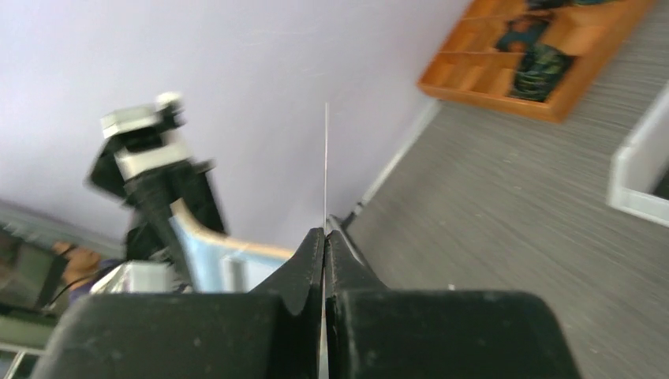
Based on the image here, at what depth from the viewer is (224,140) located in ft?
2.42

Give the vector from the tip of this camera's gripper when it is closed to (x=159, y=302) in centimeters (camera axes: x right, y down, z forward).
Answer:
(-1.4, -0.7, -11.6)

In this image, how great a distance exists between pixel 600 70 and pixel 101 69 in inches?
32.25

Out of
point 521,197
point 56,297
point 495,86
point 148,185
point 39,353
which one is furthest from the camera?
point 39,353

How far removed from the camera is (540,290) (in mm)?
439

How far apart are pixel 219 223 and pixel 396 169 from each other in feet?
1.68

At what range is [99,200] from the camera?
0.71m

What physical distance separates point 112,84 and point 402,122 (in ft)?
2.05

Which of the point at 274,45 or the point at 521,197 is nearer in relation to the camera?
the point at 521,197

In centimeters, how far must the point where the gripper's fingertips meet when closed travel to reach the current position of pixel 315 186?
71.4

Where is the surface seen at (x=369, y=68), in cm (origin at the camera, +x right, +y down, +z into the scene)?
(8.8, -28.1, 76.4)

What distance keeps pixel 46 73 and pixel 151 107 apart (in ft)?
1.47

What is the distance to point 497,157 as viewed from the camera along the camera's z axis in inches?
22.80

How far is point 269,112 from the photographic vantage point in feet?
2.43

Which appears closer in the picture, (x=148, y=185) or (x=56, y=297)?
(x=148, y=185)

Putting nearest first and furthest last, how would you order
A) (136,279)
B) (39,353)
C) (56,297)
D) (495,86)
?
1. (136,279)
2. (495,86)
3. (56,297)
4. (39,353)

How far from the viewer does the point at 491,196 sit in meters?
0.56

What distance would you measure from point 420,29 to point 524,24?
0.792 ft

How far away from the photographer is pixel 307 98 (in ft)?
2.46

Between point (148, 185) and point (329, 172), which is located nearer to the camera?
point (148, 185)

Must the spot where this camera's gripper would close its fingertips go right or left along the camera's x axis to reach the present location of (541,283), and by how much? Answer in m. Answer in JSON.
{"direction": "right", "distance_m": 0.279}

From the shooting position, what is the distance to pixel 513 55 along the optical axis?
591 millimetres

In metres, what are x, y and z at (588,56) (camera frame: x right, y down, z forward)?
(0.371, -0.197, 0.484)

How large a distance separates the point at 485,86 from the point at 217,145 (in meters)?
0.56

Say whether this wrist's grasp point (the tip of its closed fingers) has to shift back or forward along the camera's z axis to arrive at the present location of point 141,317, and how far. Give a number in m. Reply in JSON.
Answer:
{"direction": "back", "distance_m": 0.117}

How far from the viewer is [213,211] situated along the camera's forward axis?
1.116 ft

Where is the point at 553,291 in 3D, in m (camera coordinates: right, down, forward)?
(0.281, 0.123, 0.426)
